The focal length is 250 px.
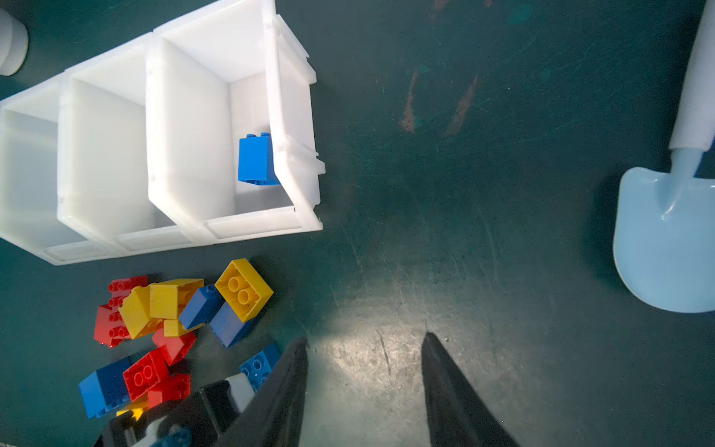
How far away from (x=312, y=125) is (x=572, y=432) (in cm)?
32.1

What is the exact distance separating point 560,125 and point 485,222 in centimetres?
9.3

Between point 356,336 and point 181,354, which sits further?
point 181,354

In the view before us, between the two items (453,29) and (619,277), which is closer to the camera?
(619,277)

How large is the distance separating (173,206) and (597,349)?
35.0 cm

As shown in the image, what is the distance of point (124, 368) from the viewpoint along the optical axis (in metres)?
0.304

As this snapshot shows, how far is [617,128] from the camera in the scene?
0.630 ft

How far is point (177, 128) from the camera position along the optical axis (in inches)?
8.76

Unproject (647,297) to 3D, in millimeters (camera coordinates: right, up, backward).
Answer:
(195, -56, -169)

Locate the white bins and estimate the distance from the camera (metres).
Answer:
(251, 226), 0.226 metres

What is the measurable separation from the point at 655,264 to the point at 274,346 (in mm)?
316

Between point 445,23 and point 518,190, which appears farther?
point 445,23

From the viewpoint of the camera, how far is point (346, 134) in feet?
0.822

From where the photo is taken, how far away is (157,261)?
305mm

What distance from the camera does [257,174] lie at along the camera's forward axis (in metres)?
0.234

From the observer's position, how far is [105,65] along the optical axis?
0.822 feet

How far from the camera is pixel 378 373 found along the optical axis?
0.226 metres

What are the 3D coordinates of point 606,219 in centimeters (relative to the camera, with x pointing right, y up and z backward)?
(18.9, -0.8, -19.0)
